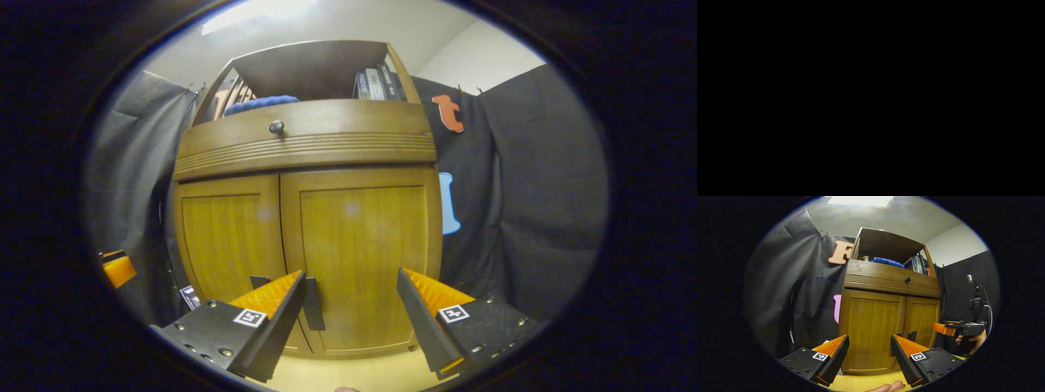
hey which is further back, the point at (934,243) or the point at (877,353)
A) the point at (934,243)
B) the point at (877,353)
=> A
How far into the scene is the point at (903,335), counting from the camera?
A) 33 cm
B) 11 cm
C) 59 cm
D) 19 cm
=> A
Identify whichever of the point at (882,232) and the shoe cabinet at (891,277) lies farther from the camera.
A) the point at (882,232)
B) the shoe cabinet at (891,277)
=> A
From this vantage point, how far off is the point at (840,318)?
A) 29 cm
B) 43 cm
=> A
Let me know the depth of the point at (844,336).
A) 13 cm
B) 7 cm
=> A
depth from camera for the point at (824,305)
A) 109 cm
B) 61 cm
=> B
